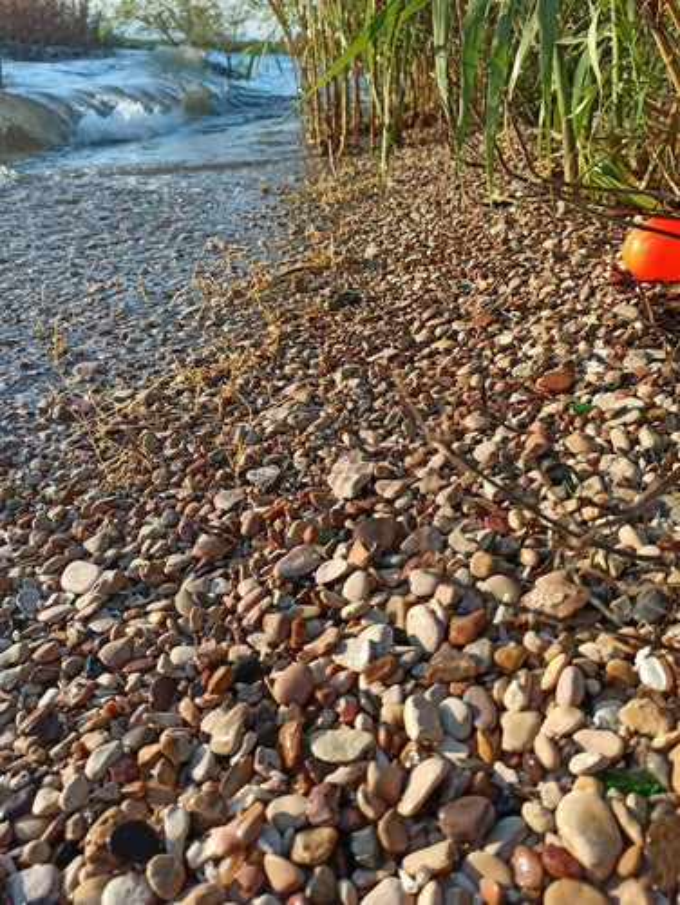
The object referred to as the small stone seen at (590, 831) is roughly 1.7 inches long.
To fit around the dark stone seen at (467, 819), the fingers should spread 0.8 inches.
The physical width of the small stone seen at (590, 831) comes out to 1.0 inches.
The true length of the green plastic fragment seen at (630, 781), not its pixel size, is 1.2 inches.
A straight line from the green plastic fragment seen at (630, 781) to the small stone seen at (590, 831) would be 1.5 inches long.
